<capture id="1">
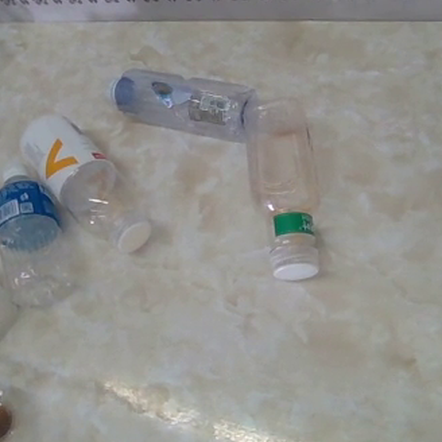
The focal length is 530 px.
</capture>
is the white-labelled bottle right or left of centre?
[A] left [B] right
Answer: A
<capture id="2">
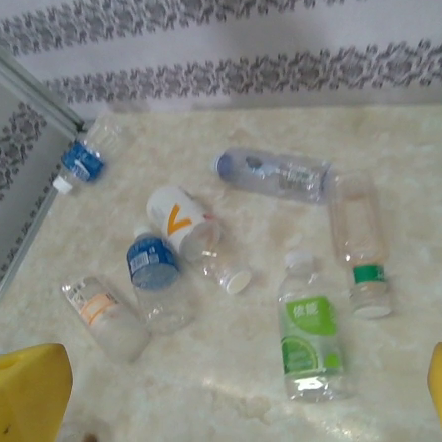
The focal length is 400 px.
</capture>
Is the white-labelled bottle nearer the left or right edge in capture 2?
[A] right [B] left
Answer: A
